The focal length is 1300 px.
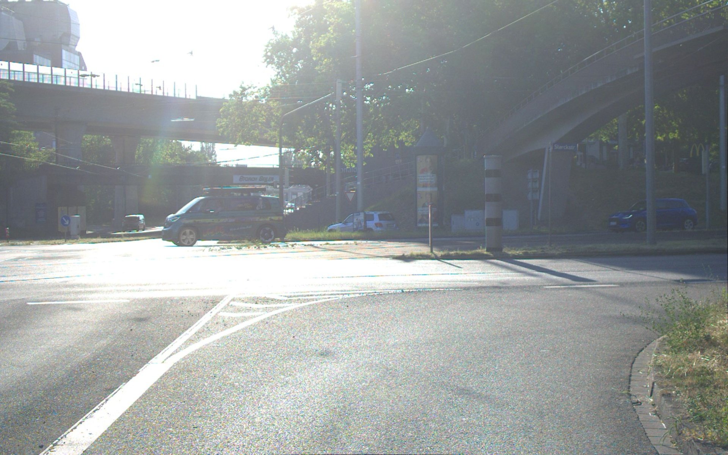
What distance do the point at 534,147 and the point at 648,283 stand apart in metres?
53.7

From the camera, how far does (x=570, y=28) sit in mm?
75996

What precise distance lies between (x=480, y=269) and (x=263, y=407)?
59.2 feet

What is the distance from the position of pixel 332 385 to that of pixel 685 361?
121 inches

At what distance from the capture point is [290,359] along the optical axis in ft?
40.7

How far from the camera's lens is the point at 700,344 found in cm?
1203

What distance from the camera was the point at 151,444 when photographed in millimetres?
8053

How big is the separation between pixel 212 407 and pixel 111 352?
370 cm

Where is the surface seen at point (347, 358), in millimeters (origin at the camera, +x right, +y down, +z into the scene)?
(-134, 1308, 12634)

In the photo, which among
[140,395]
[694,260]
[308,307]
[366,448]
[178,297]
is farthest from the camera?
[694,260]

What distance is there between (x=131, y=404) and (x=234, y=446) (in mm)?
1903

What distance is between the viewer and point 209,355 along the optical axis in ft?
41.6

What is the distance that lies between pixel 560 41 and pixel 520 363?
6676 cm

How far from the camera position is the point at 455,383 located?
1095 cm

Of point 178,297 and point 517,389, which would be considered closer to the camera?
point 517,389

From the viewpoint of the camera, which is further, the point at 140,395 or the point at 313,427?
the point at 140,395

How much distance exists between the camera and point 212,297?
2004cm

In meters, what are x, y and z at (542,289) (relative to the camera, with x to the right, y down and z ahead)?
(3.07, 1.13, 22.04)

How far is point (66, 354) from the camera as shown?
13.0 m

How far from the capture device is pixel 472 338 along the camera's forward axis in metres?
14.6

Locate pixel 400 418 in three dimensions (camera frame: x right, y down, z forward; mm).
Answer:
(275, 1370, 9171)

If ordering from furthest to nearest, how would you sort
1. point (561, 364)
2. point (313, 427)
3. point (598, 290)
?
point (598, 290)
point (561, 364)
point (313, 427)
